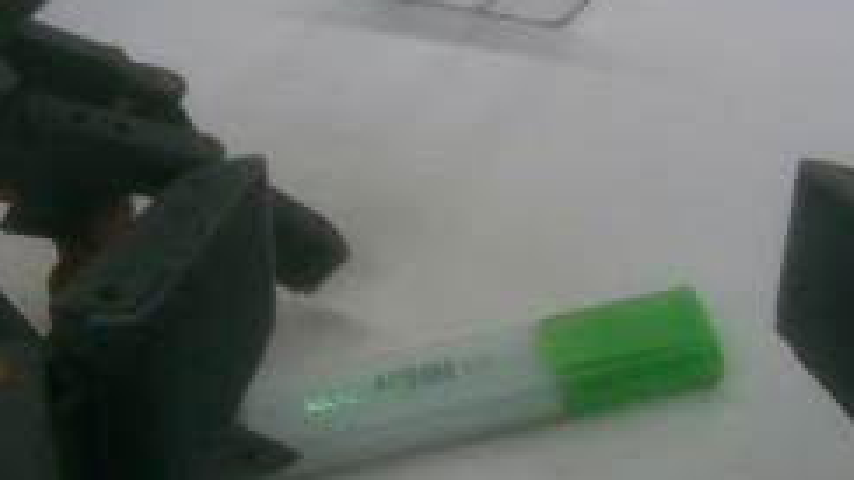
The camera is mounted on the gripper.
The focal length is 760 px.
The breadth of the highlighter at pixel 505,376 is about 0.02 metres.
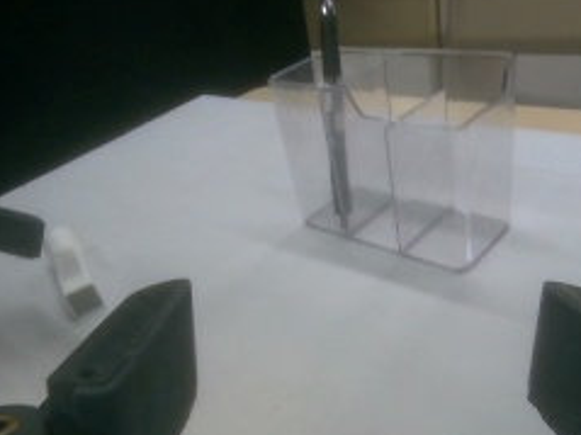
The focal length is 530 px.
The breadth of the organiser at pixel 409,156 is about 0.13 metres.
